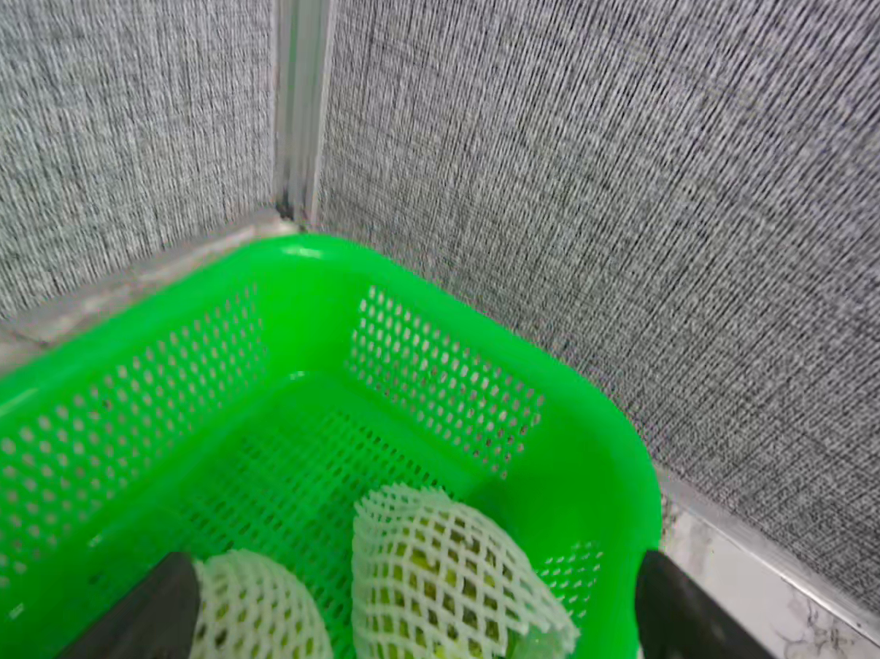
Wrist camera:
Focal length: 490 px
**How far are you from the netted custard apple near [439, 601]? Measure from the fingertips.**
11.0 cm.

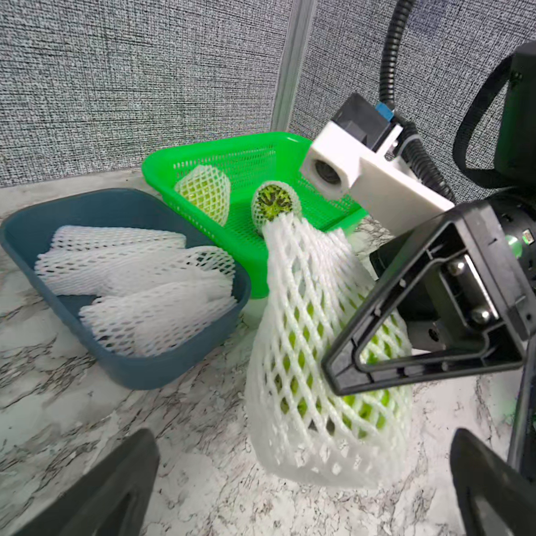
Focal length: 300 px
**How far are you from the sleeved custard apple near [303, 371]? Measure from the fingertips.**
3.0 cm.

